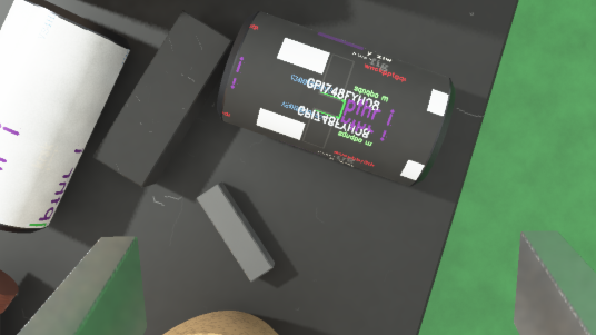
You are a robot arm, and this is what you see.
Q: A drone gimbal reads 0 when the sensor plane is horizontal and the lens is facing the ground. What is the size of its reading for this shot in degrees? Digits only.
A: 3
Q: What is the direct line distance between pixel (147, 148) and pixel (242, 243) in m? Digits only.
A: 0.079
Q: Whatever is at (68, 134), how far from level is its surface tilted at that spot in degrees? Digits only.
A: 61
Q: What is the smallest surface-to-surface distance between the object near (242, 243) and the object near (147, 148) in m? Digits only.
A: 0.028
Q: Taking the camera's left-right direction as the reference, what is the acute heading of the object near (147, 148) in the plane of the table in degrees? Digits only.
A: 59
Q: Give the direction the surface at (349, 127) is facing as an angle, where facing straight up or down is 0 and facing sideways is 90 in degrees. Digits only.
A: 24
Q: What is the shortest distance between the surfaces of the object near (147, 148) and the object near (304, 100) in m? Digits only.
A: 0.006
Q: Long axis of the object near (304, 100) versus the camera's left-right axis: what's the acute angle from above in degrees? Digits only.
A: 19
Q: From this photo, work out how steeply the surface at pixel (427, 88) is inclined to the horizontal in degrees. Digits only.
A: 38
